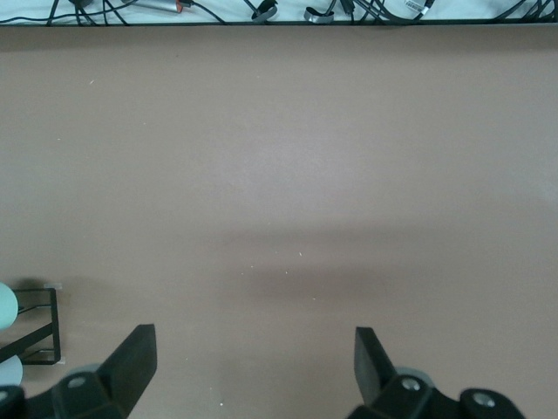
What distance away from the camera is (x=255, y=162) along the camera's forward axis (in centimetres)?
55.4

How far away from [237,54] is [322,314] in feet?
1.476

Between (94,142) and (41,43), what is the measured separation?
18.3 cm

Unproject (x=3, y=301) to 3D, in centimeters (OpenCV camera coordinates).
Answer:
(-40.3, 13.2, 48.6)

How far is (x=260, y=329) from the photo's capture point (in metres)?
0.573

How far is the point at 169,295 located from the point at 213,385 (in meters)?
0.175

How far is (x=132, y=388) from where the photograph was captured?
0.414 feet

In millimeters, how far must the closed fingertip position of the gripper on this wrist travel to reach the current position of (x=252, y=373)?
471

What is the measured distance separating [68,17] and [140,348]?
0.616m

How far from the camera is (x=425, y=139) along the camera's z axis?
54.2cm

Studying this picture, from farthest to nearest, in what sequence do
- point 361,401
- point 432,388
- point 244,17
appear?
point 361,401
point 244,17
point 432,388

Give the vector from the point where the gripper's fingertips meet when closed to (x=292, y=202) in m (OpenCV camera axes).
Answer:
(0.029, -0.074, 0.392)

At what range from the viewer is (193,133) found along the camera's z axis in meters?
0.554

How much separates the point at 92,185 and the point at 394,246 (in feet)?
1.690

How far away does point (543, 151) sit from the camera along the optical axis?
0.538 metres

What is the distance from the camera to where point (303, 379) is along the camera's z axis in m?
0.576

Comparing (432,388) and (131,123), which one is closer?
(432,388)

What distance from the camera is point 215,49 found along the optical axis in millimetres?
543

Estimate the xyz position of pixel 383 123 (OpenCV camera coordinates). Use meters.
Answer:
(0.164, -0.141, 0.543)

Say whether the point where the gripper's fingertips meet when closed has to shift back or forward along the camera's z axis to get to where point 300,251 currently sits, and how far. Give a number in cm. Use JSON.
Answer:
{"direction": "forward", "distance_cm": 39.7}

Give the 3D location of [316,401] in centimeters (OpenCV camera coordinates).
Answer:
(6.0, 32.8, 57.8)

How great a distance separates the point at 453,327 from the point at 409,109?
14.53 inches

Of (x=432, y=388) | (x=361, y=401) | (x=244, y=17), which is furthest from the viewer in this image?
(x=361, y=401)

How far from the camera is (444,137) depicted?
541 millimetres

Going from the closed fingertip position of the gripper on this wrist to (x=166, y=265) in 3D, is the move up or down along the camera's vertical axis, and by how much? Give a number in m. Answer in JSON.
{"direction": "down", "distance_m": 0.033}

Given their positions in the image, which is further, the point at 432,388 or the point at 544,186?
the point at 544,186

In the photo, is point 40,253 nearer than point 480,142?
No
